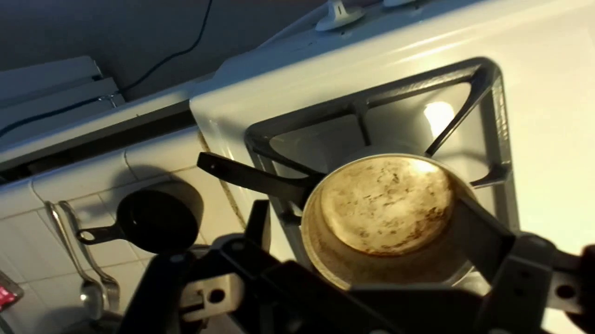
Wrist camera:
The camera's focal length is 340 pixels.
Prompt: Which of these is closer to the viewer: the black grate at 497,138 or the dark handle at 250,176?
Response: That would be the dark handle.

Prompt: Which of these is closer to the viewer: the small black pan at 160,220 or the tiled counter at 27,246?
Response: That would be the small black pan.

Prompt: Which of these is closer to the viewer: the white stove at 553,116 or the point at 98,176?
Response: That would be the white stove at 553,116.

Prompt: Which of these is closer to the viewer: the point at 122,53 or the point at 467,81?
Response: That would be the point at 467,81.

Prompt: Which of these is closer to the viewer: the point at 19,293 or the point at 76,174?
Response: That would be the point at 76,174.

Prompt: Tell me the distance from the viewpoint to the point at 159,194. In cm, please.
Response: Its depth is about 38.1 cm.

